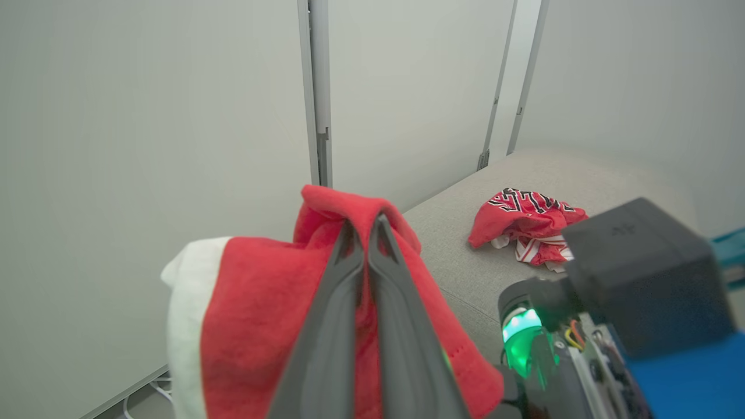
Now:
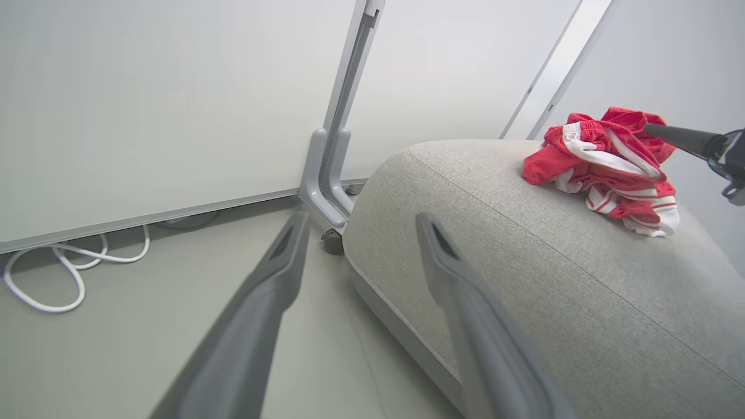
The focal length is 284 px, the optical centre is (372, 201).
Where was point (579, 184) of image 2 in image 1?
[507, 239]
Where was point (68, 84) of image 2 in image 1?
[131, 280]
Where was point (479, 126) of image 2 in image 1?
[458, 151]
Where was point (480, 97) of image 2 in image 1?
[447, 132]
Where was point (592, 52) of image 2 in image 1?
[540, 53]
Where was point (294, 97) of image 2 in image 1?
[284, 213]
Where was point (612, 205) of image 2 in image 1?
[534, 251]
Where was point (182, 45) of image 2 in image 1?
[194, 223]
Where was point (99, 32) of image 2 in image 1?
[141, 243]
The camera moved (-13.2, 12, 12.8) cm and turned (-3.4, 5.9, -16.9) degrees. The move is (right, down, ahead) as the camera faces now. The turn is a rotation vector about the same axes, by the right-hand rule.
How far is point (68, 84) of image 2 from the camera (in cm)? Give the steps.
Match in image 1: (131, 280)
Lens distortion: too large to triangulate
Depth: about 32.5 cm
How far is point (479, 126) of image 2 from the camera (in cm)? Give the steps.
Match in image 1: (458, 151)
Lens distortion: small
Corrected for the turn = (458, 151) rotated by (3.4, -5.9, 16.9) degrees = (441, 158)
Shift in x = 441 - 479 = -38 px
Pixels from centre = 441 - 372 = 69 px
Depth = (focal length * move right - pixels from centre * move ahead) / shift = (284 * (-13.2) - 69 * 12.8) / (-38) = (-3748.8 - 883.2) / (-38) = -4632 / (-38) = 121.9 cm
